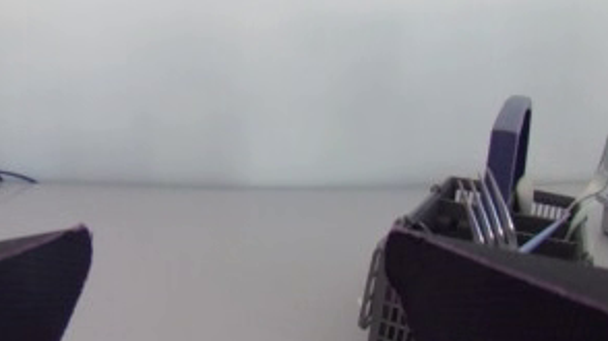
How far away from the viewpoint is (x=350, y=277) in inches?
20.14

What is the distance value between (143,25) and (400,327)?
0.631m

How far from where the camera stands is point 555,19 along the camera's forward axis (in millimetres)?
828

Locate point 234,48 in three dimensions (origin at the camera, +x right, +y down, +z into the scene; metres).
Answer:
(-0.113, -0.202, 0.751)

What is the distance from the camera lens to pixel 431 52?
0.805 m

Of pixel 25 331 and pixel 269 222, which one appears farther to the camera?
pixel 269 222

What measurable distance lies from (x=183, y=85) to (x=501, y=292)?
741 mm

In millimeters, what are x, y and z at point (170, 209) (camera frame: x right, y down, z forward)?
(-196, 60, 674)

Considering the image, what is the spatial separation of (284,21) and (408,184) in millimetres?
372

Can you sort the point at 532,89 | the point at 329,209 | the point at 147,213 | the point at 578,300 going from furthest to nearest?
the point at 532,89, the point at 329,209, the point at 147,213, the point at 578,300

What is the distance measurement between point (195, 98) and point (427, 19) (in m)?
0.431

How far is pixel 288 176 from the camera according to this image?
0.822m

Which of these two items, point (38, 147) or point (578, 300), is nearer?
point (578, 300)

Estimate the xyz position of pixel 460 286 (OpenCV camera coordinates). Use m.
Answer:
(0.028, 0.021, 0.079)

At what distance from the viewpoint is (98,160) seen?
0.763 metres

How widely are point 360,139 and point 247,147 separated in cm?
20.0

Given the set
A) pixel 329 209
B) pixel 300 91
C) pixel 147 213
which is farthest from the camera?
pixel 300 91

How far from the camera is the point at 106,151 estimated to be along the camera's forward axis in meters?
0.762

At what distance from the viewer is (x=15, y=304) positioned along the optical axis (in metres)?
0.068

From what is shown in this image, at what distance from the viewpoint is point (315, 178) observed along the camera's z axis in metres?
0.831

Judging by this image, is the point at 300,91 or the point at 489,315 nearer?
the point at 489,315

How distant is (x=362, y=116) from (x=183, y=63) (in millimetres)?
323

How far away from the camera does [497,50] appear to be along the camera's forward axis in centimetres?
82.4
